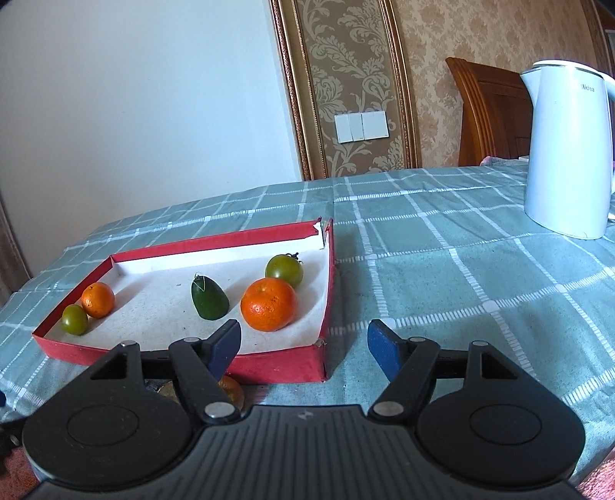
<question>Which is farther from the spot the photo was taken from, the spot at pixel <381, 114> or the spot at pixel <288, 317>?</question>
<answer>The spot at pixel <381, 114>.</answer>
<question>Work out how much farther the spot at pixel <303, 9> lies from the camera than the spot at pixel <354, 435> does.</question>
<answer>577 mm.</answer>
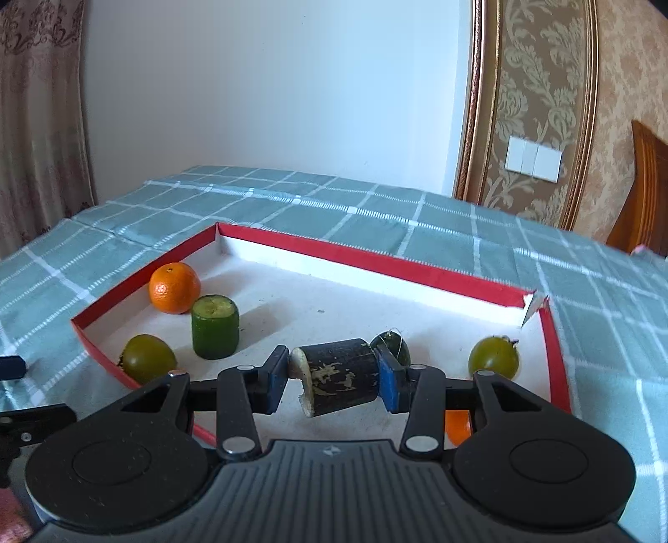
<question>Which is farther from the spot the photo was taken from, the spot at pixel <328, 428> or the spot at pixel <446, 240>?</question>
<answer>The spot at pixel <446, 240>.</answer>
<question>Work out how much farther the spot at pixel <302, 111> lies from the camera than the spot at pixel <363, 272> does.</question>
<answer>475 mm.</answer>
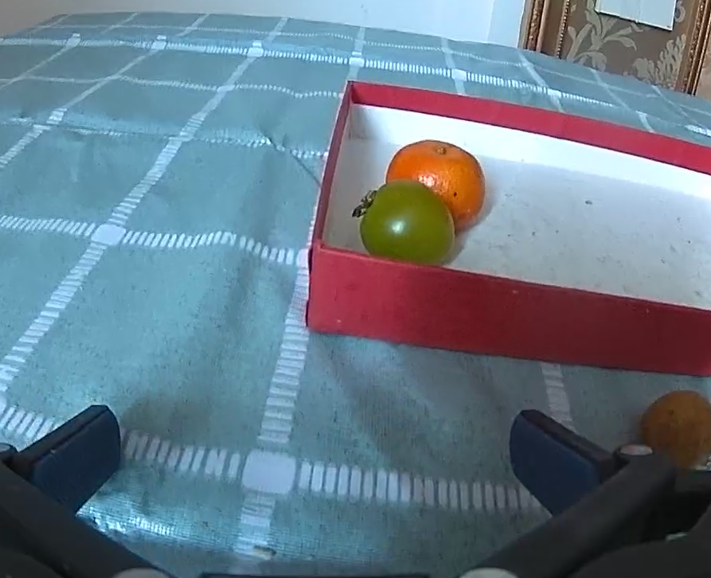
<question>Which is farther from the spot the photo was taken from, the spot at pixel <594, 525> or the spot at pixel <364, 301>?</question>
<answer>The spot at pixel <364, 301>.</answer>
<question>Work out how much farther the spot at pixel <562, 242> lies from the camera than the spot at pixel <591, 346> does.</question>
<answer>75 mm.</answer>
